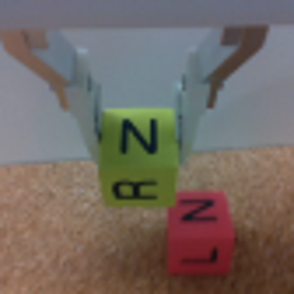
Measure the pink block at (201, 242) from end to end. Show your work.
Real size ≈ 4.0 cm
Opposite edges: (201, 194), (201, 271)
Size in the image = 271 - 194 = 77 px
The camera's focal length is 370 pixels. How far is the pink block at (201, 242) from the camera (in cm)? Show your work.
Depth = focal length × real size / size in the image = 370 × 4.0 / 77 = 19.2 cm
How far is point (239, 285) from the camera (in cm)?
19.9
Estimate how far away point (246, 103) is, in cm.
27.5
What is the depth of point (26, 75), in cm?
25.6
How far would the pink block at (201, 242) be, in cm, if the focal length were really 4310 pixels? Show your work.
Depth = focal length × real size / size in the image = 4310 × 4.0 / 77 = 223.9 cm
